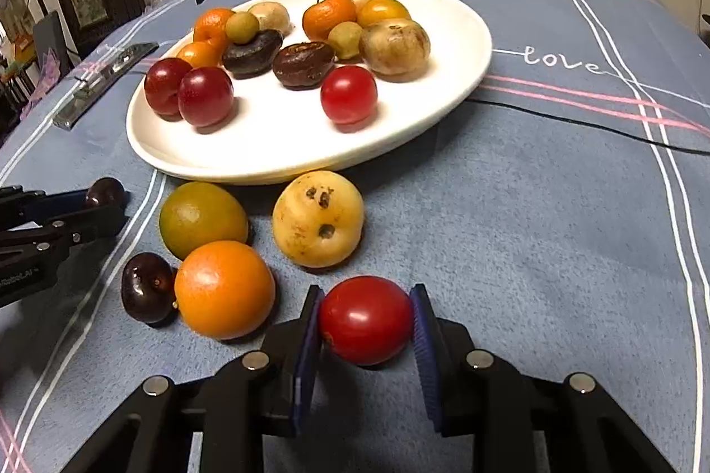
Between the orange at pixel (222,283) and the red tomato at pixel (365,318), which would min() with key set to pixel x return, the red tomato at pixel (365,318) or the orange at pixel (222,283)?
the orange
For a person standing opposite the camera and facing it, which side of the green-yellow fruit at pixel (200,212) is the pale yellow fruit at pixel (318,212) on from their point of view, left or right?
left
Sweeping your eyes across the image from right to left, which do you reach first, the orange at pixel (222,283) or the red tomato at pixel (365,318)?
the red tomato
On a mirror-reversed display of this view, which side of the pale yellow fruit at pixel (318,212) would the green-yellow fruit at pixel (200,212) show up on, right or left?
right
